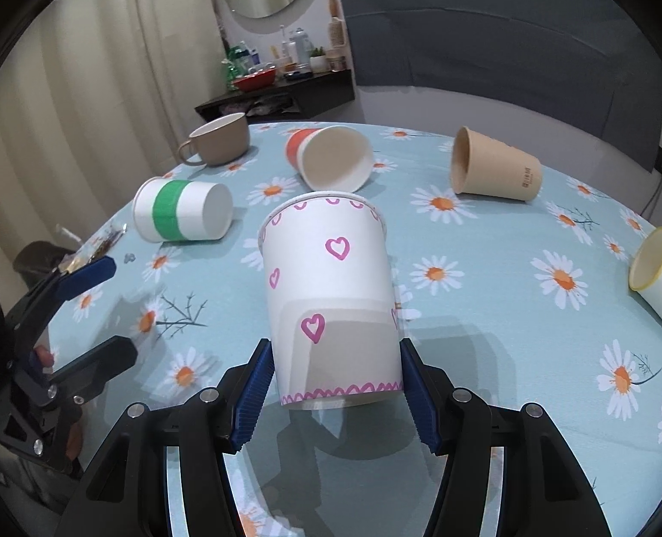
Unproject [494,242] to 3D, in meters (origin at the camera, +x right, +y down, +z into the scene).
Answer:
(0.133, -0.022, 0.186)

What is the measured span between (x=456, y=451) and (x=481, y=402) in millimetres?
24

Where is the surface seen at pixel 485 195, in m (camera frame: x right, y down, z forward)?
(0.159, -0.077, 0.232)

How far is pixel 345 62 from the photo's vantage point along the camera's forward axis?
78.4 centimetres

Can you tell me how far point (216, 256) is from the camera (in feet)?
0.730

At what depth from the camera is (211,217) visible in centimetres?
21.6

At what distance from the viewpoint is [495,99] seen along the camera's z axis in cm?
58.0

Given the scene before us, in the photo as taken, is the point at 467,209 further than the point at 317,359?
Yes

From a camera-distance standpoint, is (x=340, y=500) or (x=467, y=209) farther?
(x=467, y=209)

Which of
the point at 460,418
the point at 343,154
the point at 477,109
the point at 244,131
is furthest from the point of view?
the point at 477,109

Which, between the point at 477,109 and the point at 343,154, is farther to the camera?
the point at 477,109

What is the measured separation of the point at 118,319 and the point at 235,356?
0.147 meters

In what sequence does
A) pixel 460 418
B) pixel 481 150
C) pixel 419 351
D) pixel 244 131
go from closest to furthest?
pixel 460 418, pixel 419 351, pixel 481 150, pixel 244 131

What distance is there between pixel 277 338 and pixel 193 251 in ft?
0.594

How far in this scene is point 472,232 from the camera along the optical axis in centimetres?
19.7

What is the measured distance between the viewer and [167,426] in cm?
6.2

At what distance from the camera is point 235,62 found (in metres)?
0.899

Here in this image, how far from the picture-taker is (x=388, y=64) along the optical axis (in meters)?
0.711

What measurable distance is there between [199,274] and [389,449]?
0.196m

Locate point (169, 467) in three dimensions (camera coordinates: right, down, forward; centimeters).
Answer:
(-9.7, 11.8, 10.0)

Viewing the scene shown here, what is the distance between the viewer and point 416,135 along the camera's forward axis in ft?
1.186

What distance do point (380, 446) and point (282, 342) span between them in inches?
2.86

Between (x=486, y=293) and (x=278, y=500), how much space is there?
0.177 metres
